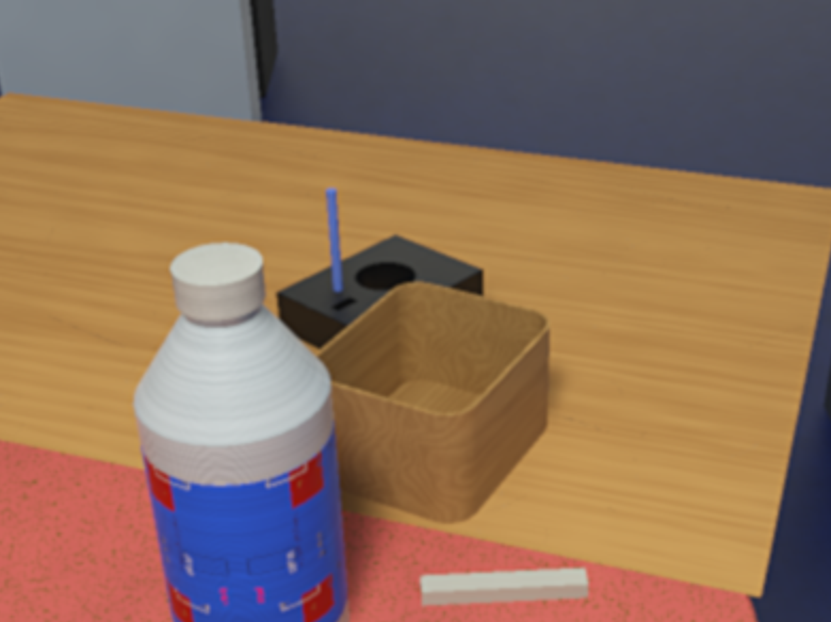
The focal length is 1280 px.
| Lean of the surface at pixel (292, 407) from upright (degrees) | 33 |
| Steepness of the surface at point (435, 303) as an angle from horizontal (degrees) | 90 |
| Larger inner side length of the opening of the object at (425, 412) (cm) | 10 |
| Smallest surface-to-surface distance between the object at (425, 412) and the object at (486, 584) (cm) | 4 |
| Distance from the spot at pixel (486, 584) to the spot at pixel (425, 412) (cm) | 8 |
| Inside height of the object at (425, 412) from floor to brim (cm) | 6 |
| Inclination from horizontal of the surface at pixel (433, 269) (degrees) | 0 |
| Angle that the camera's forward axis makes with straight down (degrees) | 60 |
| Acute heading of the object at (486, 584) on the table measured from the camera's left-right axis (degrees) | 2 |
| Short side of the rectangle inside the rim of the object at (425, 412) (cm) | 8 |
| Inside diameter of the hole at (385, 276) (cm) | 3 |
